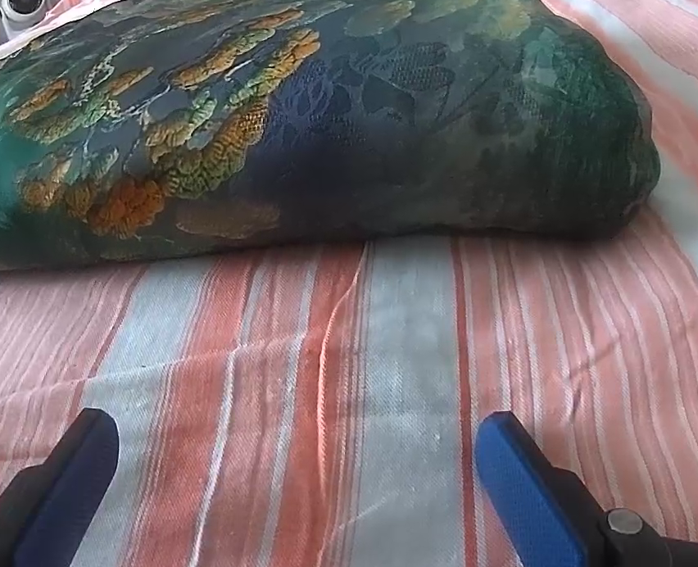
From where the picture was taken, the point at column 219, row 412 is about 4.7 inches away.
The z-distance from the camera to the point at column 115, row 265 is 6.5 inches.
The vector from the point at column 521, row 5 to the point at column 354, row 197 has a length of 3.7 inches.
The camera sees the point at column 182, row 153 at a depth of 5.1 inches.
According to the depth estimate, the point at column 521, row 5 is 5.8 inches from the camera.
